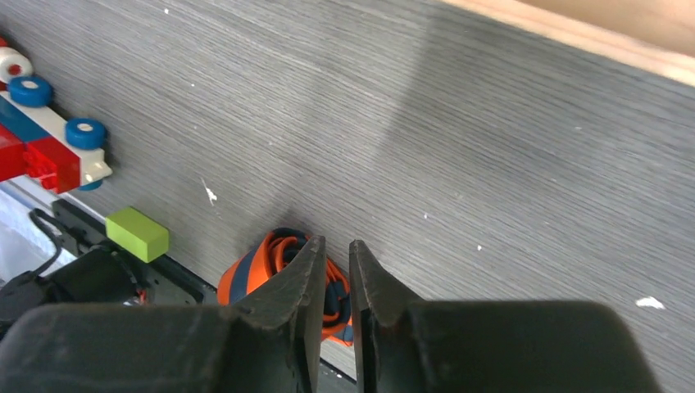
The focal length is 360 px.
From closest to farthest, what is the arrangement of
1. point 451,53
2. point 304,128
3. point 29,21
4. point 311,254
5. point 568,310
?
point 568,310, point 311,254, point 451,53, point 304,128, point 29,21

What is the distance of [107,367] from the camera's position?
0.030 m

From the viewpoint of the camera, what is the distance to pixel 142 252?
1.018ft

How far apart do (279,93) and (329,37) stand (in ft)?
0.150

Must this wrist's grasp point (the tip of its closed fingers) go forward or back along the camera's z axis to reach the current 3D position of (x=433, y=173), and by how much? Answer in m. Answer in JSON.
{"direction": "forward", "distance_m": 0.043}

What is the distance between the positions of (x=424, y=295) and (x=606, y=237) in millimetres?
106

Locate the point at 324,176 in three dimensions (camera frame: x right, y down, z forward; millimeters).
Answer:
(-12, -15, 223)

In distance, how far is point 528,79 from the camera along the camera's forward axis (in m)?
0.156

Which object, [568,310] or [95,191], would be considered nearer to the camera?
[568,310]

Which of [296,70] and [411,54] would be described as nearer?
[411,54]

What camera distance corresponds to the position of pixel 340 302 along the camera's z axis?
0.243 m

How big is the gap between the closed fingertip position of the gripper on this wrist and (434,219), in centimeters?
7.8

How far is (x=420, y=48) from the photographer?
0.169 m

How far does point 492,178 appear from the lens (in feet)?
0.592

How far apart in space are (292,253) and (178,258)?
6.35 inches

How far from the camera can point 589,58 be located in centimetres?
14.4

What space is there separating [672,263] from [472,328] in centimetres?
19.2

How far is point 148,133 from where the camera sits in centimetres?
27.5

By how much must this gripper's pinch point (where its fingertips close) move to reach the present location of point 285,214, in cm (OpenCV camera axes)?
(-3.8, -0.9, 10.2)

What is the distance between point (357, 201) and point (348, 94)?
65 millimetres

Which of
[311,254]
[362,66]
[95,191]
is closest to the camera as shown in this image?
[311,254]

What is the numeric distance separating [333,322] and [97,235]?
0.928 ft

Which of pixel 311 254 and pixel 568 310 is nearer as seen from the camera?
pixel 568 310

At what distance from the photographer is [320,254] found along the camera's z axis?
0.124m

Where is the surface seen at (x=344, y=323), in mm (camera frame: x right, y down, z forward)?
(1, 86, 246)

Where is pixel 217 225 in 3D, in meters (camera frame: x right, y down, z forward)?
(-0.102, 0.020, 0.289)

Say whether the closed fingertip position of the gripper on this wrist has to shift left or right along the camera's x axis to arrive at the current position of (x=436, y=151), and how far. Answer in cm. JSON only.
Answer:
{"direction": "right", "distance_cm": 5.2}
